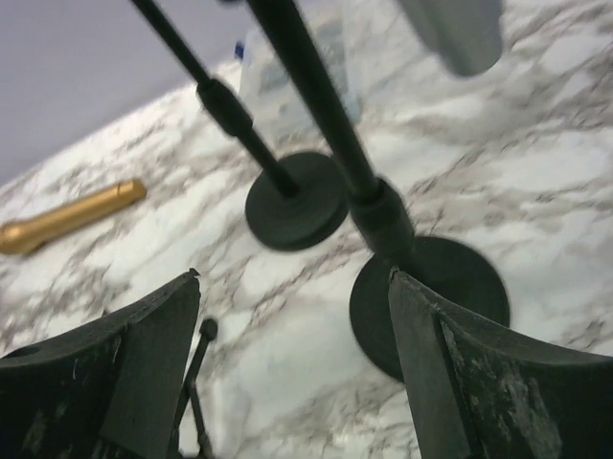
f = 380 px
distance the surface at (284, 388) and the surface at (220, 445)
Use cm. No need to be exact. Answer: 7 cm
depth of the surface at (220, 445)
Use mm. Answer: 286 mm
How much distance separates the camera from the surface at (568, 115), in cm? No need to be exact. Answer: 30 cm
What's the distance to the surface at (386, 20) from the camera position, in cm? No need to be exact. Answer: 45 cm
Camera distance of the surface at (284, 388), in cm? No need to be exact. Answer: 29 cm
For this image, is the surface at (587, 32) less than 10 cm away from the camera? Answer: nope
